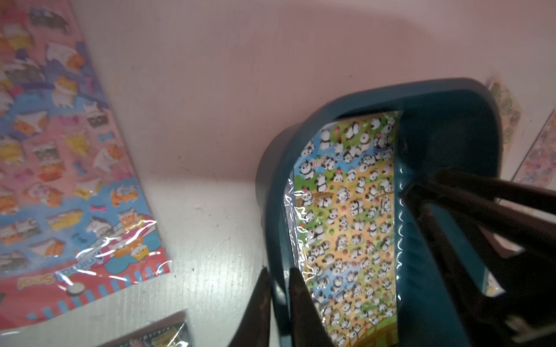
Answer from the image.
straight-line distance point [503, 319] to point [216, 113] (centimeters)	18
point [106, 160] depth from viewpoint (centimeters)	10
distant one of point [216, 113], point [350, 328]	point [350, 328]
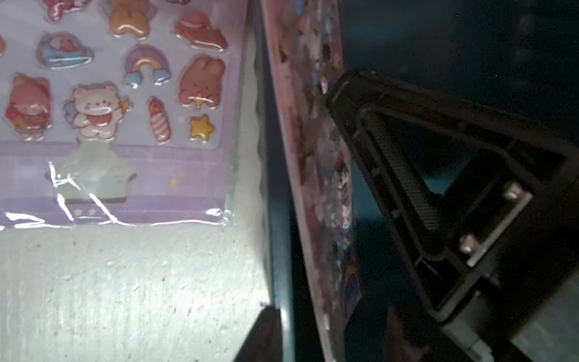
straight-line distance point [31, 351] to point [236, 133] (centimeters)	11
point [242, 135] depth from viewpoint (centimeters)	16
